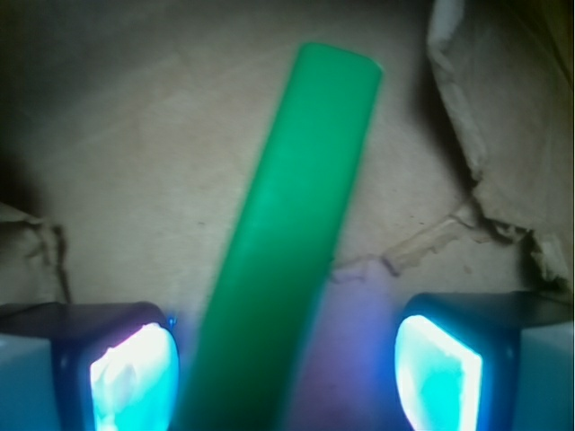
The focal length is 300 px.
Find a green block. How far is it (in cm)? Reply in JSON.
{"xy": [280, 253], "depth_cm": 4.3}
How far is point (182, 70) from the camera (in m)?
0.075
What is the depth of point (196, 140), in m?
0.073
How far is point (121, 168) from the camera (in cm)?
7.2
